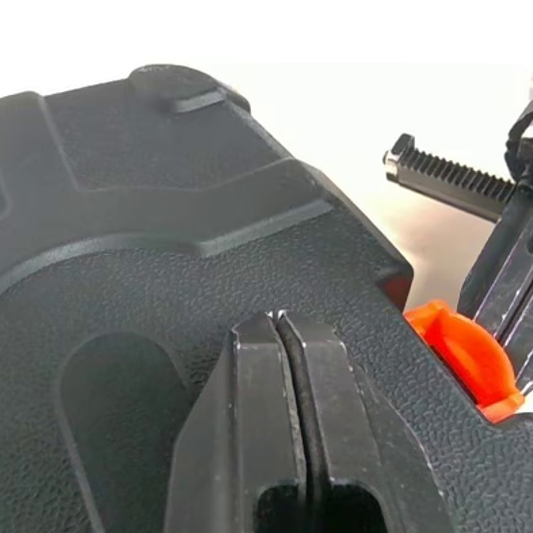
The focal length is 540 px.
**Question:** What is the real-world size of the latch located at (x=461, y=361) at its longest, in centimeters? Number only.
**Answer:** 2.7

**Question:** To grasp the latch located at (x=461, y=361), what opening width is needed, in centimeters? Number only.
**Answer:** 1.0

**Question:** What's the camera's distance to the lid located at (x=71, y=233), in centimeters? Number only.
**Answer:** 12.8

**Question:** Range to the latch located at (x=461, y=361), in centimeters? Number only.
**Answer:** 10.7

